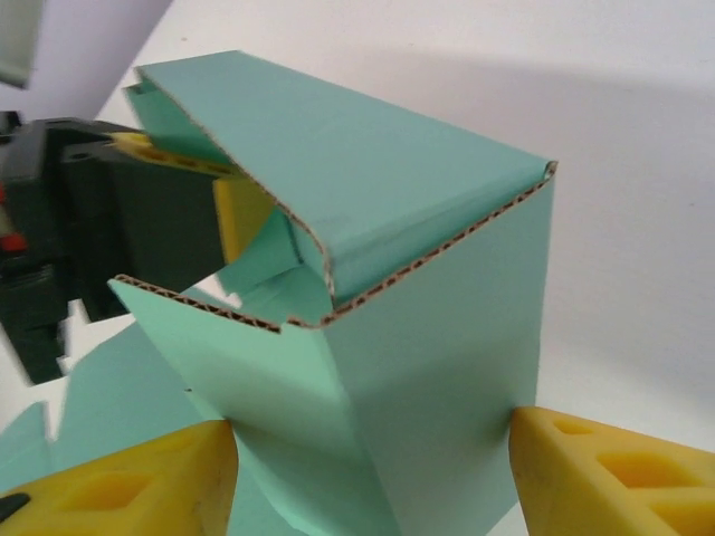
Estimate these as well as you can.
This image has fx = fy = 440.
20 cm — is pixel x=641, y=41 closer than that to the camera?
No
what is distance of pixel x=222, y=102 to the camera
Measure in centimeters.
Roughly 10.9 cm
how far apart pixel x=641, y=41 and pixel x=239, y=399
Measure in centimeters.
Roughly 28.9 cm
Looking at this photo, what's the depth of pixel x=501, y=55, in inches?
Roughly 11.4 in
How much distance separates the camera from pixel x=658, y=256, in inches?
Roughly 8.1 in
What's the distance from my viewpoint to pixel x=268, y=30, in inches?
Roughly 17.1 in
